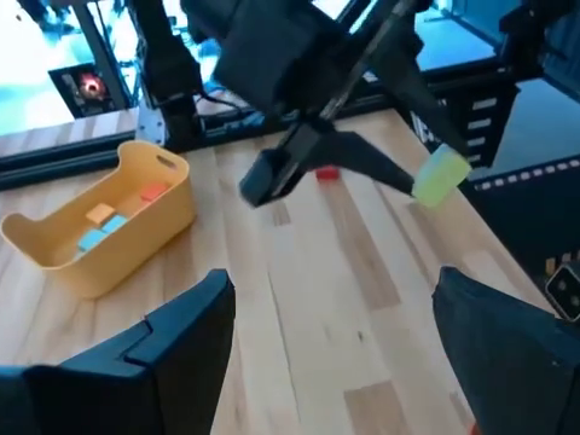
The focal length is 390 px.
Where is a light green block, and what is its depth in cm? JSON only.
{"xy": [445, 169], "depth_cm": 19.4}
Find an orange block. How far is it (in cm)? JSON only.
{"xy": [98, 215], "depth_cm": 51.3}
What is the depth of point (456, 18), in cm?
317.8
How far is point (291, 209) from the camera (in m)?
0.531
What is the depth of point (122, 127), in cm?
72.3
